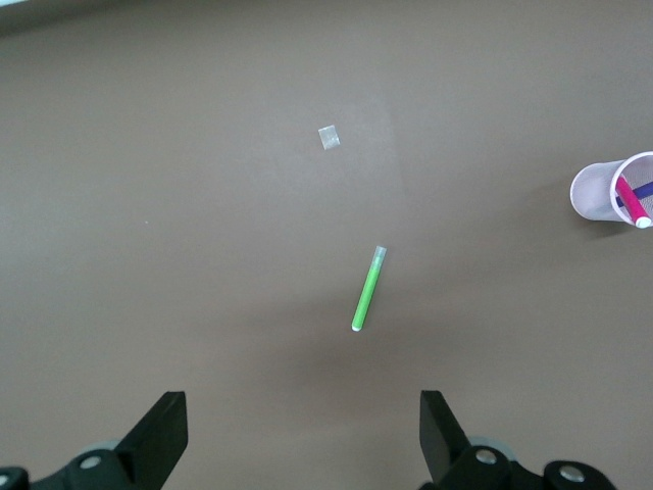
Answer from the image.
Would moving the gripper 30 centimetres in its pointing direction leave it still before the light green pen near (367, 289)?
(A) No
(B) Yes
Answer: (B) Yes
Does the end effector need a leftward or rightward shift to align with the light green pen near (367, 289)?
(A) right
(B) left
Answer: (A) right
